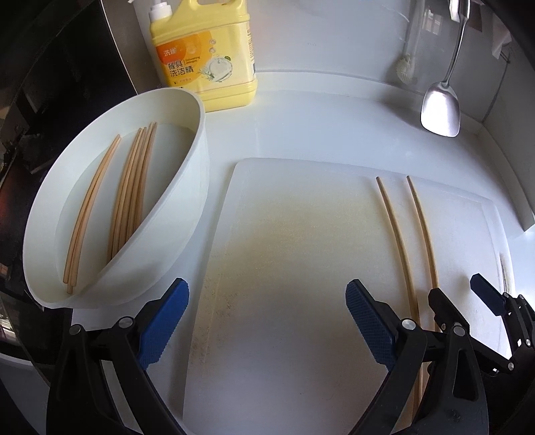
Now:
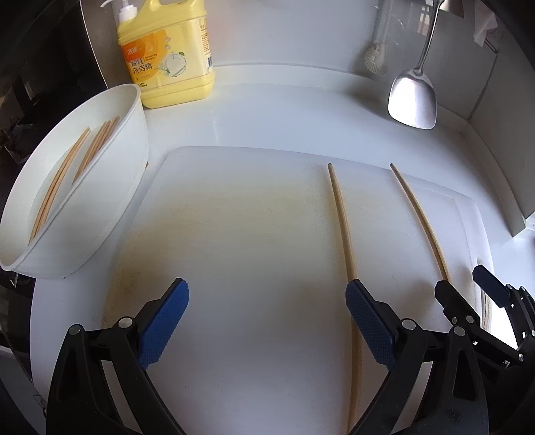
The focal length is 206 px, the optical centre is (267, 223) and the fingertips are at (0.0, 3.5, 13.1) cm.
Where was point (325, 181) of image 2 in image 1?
[376, 194]
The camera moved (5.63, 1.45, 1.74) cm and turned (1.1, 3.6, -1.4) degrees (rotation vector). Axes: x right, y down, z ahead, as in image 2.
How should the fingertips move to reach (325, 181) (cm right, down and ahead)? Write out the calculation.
Same point in image 1: (376, 194)
Lens distortion: too large to triangulate
Depth: about 17.2 cm
Right of the camera: about 5.1 cm
Down from the camera: about -3.7 cm
Offset = (right, down, depth) - fingertips = (5.1, -3.7, 17.2) - (0.0, 3.5, 13.1) = (5.1, -7.2, 4.1) cm
Is that point where the fingertips would close? no
